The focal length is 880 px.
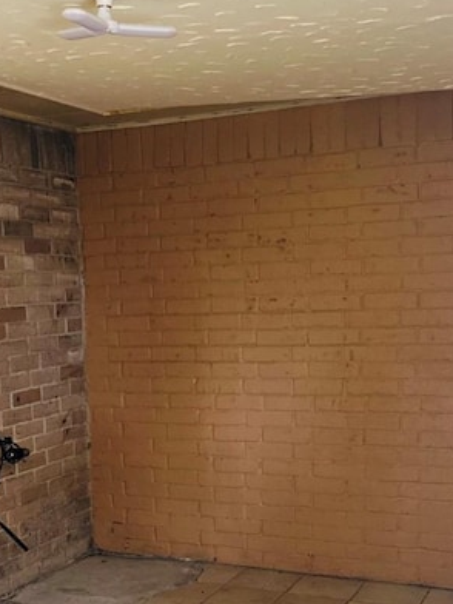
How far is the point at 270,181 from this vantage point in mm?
4836

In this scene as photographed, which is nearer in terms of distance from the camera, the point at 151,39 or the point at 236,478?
the point at 151,39

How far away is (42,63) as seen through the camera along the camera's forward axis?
343cm

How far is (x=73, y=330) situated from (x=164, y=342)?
56 cm

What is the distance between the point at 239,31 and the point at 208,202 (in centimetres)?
190

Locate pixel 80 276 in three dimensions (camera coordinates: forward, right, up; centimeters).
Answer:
(525, -87, 15)

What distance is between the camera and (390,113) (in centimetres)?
461

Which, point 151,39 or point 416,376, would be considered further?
point 416,376

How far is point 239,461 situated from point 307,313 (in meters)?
0.91

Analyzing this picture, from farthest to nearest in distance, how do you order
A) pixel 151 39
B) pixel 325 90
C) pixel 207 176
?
pixel 207 176 → pixel 325 90 → pixel 151 39

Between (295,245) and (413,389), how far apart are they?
3.20 ft

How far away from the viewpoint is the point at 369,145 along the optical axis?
4655 millimetres

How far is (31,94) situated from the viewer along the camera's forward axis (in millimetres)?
4058

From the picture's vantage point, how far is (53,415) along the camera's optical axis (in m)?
4.94

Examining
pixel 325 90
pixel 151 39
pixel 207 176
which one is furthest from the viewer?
pixel 207 176

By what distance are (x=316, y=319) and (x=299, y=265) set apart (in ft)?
0.99

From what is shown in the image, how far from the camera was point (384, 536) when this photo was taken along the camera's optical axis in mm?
4646

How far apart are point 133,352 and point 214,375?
53 cm

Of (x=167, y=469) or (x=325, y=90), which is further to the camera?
(x=167, y=469)

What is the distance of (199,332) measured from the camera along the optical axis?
500 centimetres

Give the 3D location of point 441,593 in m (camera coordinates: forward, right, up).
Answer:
(4.48, 1.10, -1.50)

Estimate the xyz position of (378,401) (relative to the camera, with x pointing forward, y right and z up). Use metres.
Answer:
(4.65, 0.79, -0.52)

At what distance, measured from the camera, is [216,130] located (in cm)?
493
